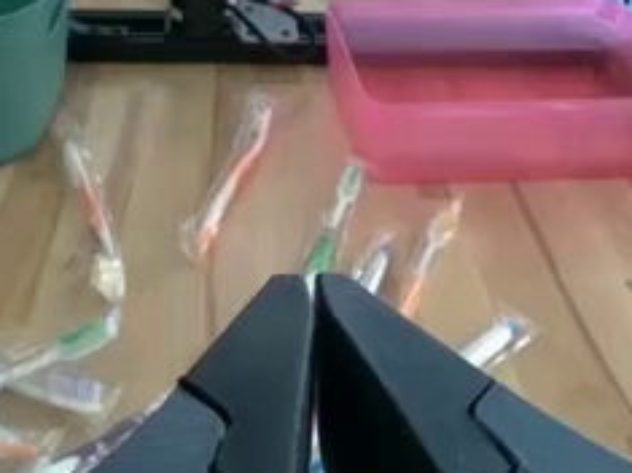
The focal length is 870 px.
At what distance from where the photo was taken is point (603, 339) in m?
0.505

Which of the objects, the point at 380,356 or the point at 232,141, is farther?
the point at 232,141

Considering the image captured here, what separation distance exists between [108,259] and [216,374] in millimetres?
454

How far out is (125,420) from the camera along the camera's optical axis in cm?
42.6

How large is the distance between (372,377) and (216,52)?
2.277 ft

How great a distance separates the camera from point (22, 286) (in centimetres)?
50.2

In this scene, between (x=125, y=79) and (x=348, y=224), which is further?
(x=125, y=79)

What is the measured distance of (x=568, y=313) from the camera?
519mm

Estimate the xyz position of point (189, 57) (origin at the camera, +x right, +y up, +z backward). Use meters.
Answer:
(-0.110, 0.156, -0.745)

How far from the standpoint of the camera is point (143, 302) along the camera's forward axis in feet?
1.639

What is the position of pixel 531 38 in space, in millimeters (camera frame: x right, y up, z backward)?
(184, 172, -759)

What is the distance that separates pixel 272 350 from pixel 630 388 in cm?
43.2

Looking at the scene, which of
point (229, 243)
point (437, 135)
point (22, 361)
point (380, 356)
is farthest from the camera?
point (437, 135)

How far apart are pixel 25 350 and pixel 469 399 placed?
1.392 ft

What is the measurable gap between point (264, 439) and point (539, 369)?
1.429 feet

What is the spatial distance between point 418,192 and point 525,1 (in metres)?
0.249

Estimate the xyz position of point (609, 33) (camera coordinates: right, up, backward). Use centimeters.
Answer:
(24.7, 17.4, -75.1)

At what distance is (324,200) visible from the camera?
59.4 cm

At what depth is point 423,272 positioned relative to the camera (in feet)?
1.762

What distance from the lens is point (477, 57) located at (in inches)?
29.97

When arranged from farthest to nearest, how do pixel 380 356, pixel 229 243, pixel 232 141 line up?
pixel 232 141
pixel 229 243
pixel 380 356

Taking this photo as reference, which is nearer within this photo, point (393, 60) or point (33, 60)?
point (33, 60)

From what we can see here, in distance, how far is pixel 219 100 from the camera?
2.287 feet
